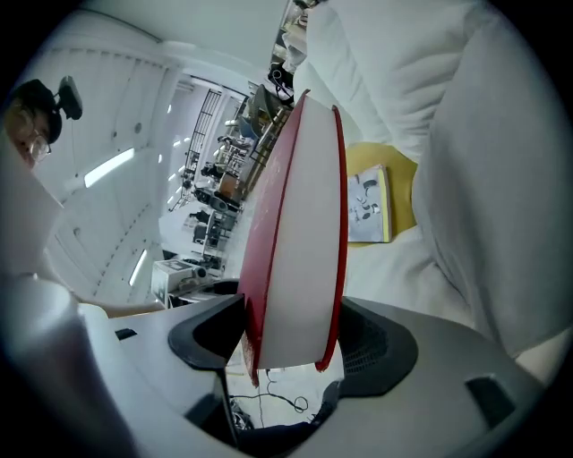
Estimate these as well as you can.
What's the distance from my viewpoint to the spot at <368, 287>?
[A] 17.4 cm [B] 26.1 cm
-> [B] 26.1 cm
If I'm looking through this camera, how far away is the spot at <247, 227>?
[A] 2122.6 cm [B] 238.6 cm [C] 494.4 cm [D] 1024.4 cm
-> [B] 238.6 cm
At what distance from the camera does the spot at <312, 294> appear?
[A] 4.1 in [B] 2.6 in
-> [B] 2.6 in
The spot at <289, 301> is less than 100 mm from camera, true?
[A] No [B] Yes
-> [B] Yes
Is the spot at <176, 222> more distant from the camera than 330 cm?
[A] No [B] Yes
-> [B] Yes
